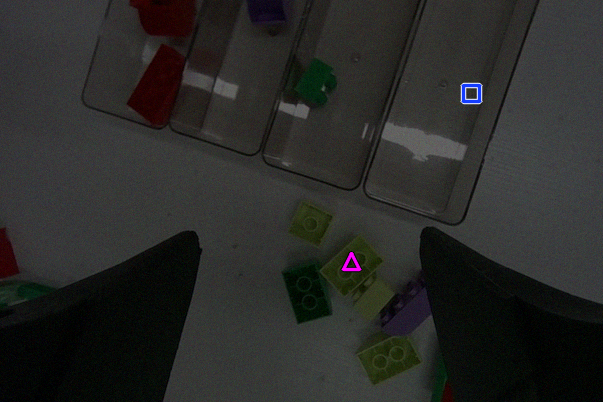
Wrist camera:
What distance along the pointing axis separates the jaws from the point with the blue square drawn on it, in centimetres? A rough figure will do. About 20 centimetres
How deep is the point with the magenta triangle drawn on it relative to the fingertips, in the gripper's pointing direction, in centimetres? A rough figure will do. About 9 centimetres
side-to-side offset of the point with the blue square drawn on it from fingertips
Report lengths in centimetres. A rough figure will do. 14 centimetres to the right
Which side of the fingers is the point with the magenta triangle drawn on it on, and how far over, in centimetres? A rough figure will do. 3 centimetres to the right
